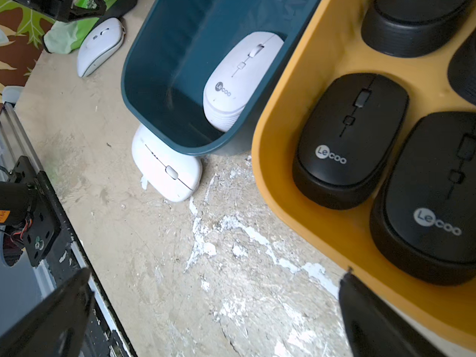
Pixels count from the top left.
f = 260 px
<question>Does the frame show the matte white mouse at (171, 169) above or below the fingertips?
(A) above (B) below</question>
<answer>A</answer>
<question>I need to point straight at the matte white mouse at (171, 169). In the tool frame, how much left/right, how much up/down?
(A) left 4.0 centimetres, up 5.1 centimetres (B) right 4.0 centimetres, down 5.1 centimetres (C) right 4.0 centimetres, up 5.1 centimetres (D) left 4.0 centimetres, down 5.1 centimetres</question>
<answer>D</answer>
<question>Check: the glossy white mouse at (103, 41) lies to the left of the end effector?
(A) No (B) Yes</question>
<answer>B</answer>
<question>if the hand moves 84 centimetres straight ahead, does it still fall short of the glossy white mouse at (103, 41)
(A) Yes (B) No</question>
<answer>B</answer>
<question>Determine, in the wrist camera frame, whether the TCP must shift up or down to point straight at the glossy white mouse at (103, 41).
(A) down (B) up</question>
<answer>B</answer>
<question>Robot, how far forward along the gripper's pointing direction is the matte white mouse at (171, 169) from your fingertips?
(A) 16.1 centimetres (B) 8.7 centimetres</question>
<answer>A</answer>
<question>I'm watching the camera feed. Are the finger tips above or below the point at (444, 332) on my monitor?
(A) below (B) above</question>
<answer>B</answer>
